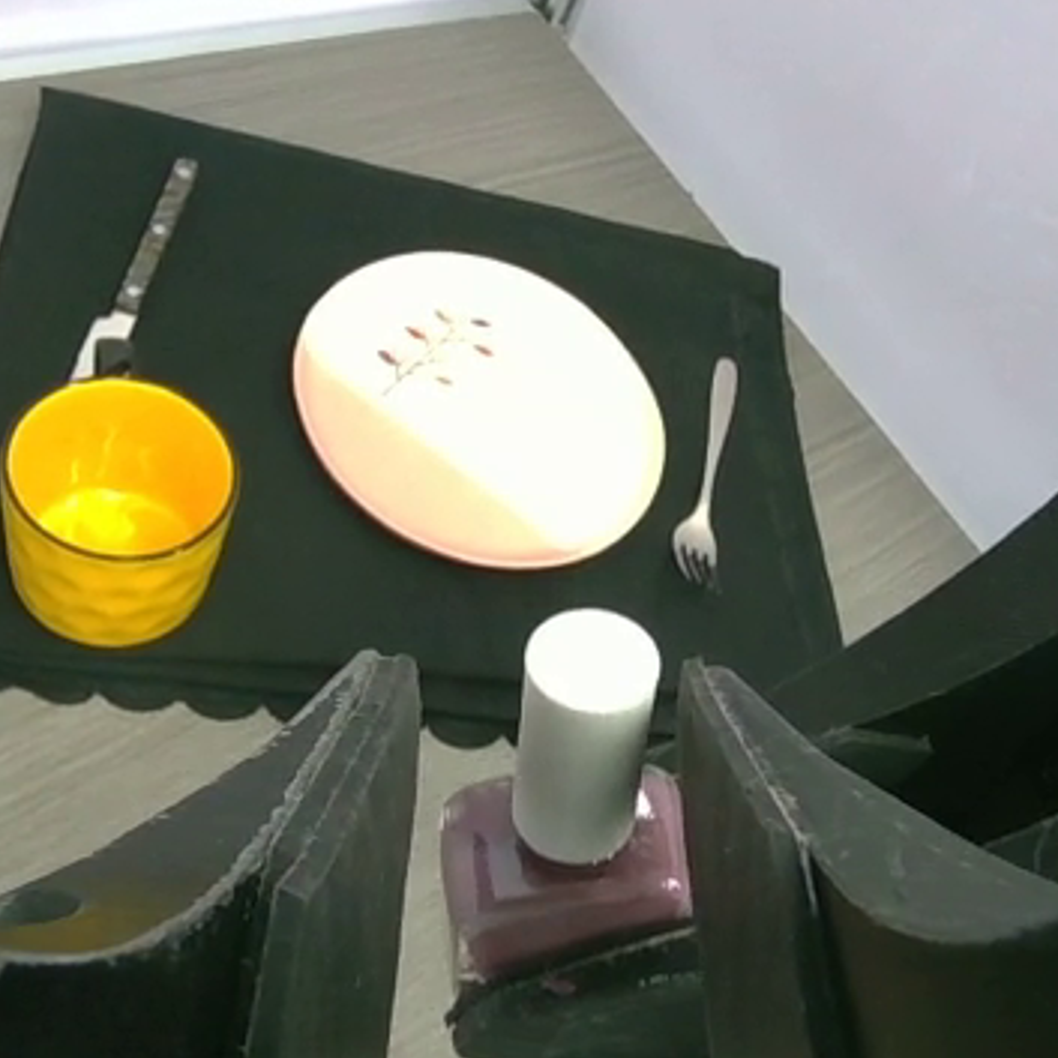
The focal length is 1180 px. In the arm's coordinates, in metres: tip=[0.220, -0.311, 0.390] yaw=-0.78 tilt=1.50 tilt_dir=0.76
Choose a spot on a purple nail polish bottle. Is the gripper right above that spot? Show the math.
Purple nail polish bottle: at (564, 858)
Where the gripper would land: (545, 692)
Gap right in the picture: about 0.007 m
Gap up in the picture: about -0.017 m
Picture right, in the arm's axes = (cos(yaw), sin(yaw)) = (cos(-0.78), sin(-0.78)) = (0.711, -0.703)
Picture up, in the arm's axes = (-sin(yaw), cos(yaw)) = (0.703, 0.711)
Move = gap right * picture right + gap up * picture up = 0.007 * (0.711, -0.703) + (-0.017) * (0.703, 0.711) = (-0.007, -0.017) m
Target = tip + move = (0.220, -0.311) + (-0.007, -0.017) = (0.213, -0.328) m
Length of the move = sqrt((-0.007)^2 + (-0.017)^2) = 0.018 m
Lined up (within 0.02 m)? 0.018 < 0.02, so yes
